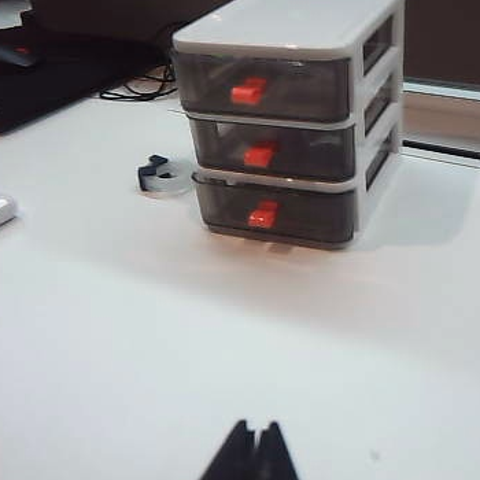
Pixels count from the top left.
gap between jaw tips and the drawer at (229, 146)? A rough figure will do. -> 38 cm
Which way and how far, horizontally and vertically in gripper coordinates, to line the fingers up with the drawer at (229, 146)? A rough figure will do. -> left by 6 cm and down by 12 cm
